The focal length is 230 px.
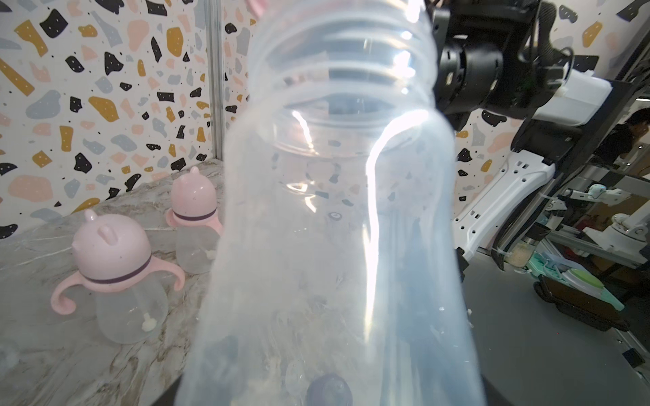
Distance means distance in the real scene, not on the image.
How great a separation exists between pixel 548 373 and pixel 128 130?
3.472 ft

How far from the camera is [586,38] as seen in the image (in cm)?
51.3

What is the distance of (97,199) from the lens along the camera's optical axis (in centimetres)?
55.6

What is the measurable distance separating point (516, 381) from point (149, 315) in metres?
0.648

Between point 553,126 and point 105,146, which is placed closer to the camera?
point 553,126

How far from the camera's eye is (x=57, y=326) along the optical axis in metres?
0.322

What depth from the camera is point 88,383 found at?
28.2 centimetres

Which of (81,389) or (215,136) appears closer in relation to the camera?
(81,389)

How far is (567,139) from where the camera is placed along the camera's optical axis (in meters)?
0.348

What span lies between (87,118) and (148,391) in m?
0.533

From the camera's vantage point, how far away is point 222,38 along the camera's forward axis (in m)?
0.705

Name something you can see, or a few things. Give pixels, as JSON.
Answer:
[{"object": "clear bottle", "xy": [334, 210]}]

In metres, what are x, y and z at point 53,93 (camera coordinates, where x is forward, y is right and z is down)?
(0.430, -0.508, -0.212)

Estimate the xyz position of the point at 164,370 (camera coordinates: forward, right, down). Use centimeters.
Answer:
(30.9, -21.4, 20.4)

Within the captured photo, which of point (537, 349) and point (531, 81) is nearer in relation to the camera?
point (531, 81)

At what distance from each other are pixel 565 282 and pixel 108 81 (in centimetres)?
129.3

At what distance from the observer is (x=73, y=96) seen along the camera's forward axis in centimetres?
45.6

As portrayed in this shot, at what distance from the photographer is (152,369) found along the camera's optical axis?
30.8 centimetres
